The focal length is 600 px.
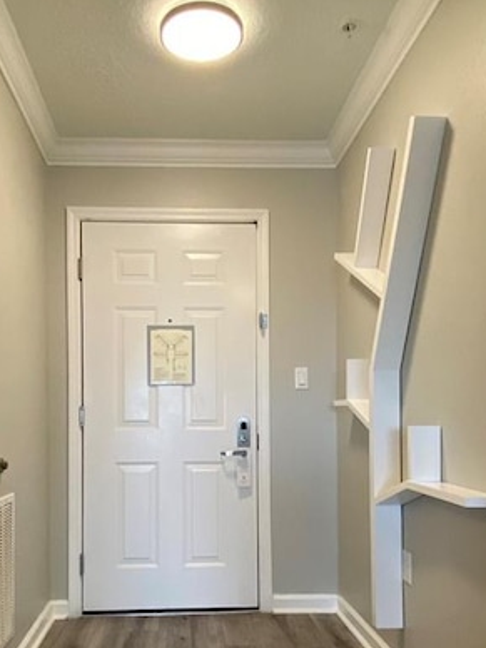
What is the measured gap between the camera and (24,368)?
249 cm

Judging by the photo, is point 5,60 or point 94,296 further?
point 94,296

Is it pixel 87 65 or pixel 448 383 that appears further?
pixel 87 65

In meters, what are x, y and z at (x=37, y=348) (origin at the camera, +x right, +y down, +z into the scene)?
(-0.96, 0.13, 2.75)

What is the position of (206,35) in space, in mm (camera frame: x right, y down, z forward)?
(-136, -950, 2218)

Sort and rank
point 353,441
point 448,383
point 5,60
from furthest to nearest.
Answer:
point 353,441 > point 5,60 > point 448,383

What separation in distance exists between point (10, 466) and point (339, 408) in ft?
5.19

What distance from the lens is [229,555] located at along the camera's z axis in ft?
9.53

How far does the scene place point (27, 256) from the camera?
2.61 m

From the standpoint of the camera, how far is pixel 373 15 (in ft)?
7.42

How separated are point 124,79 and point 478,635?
2.36 metres

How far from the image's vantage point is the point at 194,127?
3.01m

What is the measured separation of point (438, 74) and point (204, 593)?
7.89 feet

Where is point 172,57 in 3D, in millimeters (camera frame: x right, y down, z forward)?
(-275, -970, 2428)

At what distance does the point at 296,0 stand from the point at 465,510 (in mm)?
1691

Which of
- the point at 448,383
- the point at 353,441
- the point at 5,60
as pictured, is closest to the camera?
the point at 448,383

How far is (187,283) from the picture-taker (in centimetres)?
310

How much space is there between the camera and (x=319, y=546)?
2952 millimetres

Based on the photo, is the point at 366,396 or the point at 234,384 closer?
the point at 366,396

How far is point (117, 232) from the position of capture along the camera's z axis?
10.2ft

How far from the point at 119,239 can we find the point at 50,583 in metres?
1.75

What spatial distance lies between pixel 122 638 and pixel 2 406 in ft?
3.98

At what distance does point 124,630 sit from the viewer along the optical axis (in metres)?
2.58
